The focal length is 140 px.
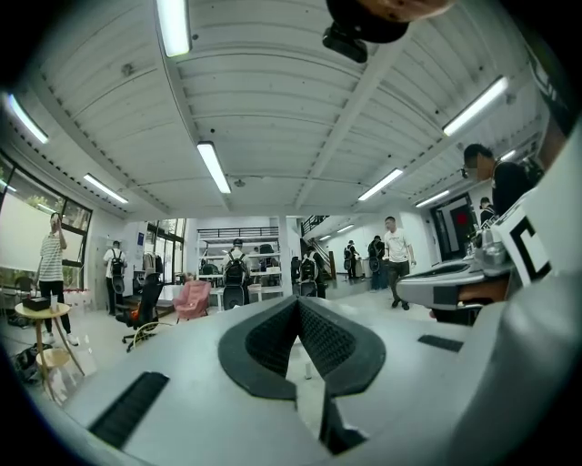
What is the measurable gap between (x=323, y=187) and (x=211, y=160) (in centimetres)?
243.7

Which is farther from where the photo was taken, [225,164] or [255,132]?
[225,164]

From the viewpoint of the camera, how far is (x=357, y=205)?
4.240 metres

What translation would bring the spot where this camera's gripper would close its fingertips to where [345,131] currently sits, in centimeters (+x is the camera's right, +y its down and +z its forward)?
(64.9, -135.6, 137.3)

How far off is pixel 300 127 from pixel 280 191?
5.714 ft

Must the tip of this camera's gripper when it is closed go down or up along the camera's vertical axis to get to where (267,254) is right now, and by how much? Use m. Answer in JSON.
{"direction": "down", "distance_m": 0.456}

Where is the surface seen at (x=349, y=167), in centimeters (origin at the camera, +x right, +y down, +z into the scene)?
(109.1, -128.4, 245.1)

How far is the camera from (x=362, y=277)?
16.382 feet

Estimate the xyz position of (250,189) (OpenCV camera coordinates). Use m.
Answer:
(-1.007, -0.980, 3.015)

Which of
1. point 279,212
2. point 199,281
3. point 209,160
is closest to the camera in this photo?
point 209,160

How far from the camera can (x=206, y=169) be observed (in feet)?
6.934

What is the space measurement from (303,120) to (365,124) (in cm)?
87.6

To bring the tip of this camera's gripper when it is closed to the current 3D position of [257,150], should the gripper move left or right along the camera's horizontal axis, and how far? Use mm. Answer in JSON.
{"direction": "left", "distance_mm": 575}

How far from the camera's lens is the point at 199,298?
7.762 feet

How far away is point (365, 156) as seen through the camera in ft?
7.002

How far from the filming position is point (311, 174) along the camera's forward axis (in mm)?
2504

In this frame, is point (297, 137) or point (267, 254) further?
point (267, 254)

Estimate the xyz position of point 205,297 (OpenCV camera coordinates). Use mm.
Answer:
(-1777, 1299, 2311)

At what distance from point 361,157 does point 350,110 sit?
3.726ft

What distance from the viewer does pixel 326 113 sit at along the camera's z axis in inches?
54.11

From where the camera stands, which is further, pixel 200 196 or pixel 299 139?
pixel 200 196

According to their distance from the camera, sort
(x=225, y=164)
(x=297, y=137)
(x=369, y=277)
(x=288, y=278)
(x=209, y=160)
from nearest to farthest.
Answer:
(x=209, y=160)
(x=297, y=137)
(x=225, y=164)
(x=288, y=278)
(x=369, y=277)

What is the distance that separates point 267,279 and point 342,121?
4.607m

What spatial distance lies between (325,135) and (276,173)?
3.832 ft

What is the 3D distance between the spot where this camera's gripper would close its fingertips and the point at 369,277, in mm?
5771

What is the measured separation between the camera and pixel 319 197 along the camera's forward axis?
12.212ft

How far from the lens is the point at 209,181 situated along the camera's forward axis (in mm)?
2465
